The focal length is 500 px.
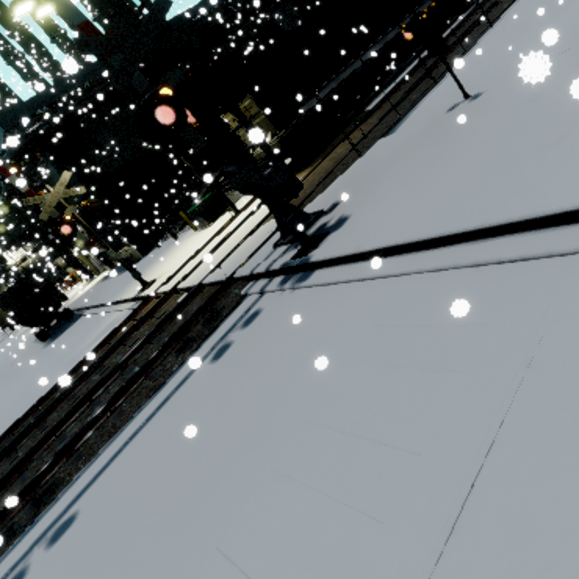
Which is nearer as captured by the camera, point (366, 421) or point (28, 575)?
point (366, 421)

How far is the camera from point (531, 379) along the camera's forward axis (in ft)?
12.4

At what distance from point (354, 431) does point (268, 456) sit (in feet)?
4.03

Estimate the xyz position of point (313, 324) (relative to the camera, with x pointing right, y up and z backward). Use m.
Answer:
(0.40, -0.50, -7.54)

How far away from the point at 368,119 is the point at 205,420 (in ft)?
41.7

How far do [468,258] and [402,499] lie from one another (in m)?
2.88

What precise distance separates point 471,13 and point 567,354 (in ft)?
72.4

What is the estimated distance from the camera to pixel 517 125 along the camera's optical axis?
23.5 feet

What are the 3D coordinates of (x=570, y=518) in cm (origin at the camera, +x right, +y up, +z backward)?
(164, -133, -284)

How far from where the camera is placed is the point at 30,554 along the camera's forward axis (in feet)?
27.5

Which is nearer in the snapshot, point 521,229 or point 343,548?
point 343,548

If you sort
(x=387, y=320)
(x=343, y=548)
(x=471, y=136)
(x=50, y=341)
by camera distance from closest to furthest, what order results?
(x=343, y=548) → (x=387, y=320) → (x=471, y=136) → (x=50, y=341)

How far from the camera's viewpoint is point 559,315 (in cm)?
403

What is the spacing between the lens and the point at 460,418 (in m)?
4.04

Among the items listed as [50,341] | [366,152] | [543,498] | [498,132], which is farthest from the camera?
[50,341]

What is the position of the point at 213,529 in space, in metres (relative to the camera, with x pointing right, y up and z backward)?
(-0.70, -2.35, -5.44)

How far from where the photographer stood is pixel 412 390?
187 inches

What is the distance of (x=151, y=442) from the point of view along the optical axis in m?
8.48

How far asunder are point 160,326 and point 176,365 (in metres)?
2.98

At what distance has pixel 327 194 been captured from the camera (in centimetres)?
1225

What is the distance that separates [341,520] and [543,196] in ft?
12.3

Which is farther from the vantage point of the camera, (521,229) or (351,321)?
(351,321)

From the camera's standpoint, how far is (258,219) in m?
16.0
